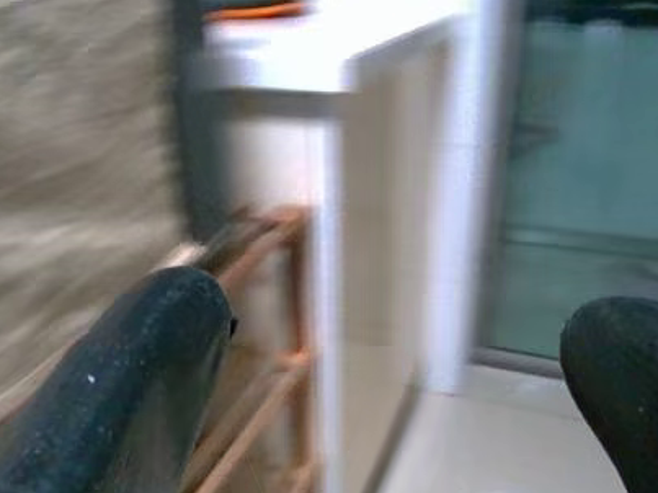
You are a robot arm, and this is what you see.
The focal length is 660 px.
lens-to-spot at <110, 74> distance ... 0.441 meters.
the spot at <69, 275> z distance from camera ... 0.426 meters.
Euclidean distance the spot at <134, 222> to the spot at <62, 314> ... 0.087 meters.
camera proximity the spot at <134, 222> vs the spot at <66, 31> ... The spot at <66, 31>.
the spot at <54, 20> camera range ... 0.397 meters.
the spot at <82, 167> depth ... 0.428 meters.
